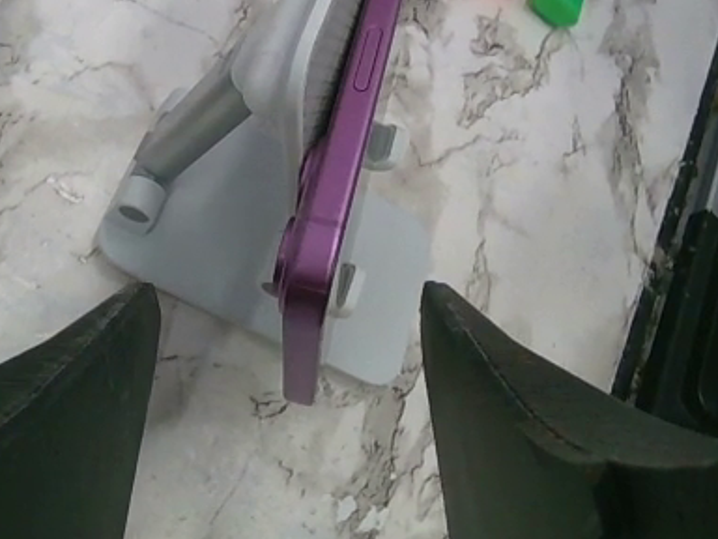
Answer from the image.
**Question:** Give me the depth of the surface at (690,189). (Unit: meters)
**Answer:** ~0.384 m

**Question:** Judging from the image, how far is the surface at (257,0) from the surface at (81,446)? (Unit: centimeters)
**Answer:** ~21.7 cm

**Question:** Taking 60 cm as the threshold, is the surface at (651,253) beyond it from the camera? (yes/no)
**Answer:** no

